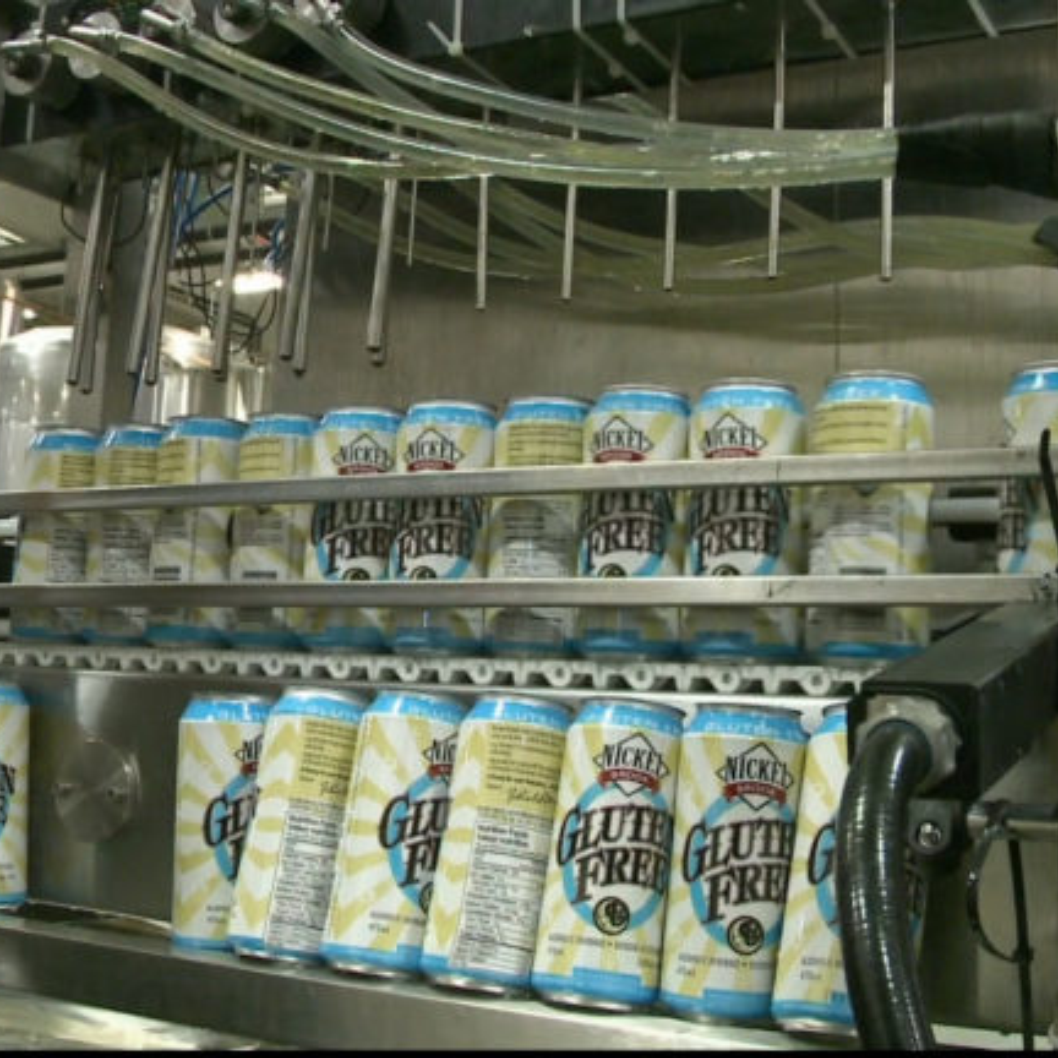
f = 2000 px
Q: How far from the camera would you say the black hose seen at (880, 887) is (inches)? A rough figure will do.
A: ~31in
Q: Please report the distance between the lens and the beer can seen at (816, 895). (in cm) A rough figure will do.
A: ~103cm
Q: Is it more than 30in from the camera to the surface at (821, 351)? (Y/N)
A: Y
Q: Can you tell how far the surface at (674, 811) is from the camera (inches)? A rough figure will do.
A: ~42in
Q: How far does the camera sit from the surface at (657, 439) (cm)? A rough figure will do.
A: ~118cm
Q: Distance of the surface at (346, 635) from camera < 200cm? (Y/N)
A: Y
